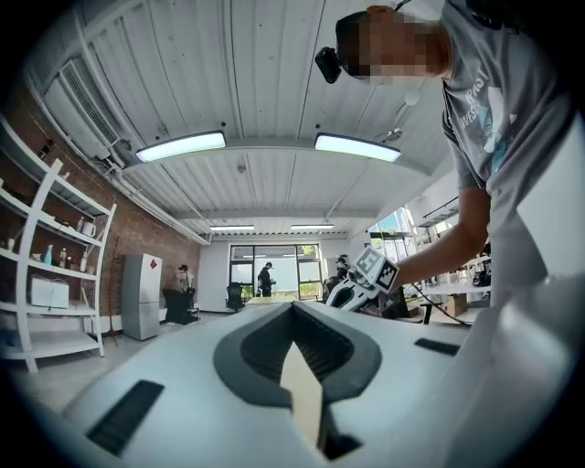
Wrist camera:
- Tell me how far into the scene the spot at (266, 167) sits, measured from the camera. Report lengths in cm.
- approximately 241.1 cm
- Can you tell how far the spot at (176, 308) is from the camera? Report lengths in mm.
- approximately 1882 mm
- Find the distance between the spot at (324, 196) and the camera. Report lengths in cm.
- approximately 346.8 cm
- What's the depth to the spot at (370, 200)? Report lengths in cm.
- approximately 371.1 cm
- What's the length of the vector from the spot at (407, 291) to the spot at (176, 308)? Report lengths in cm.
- approximately 393.0 cm
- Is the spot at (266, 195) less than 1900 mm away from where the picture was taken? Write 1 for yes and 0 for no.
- 0
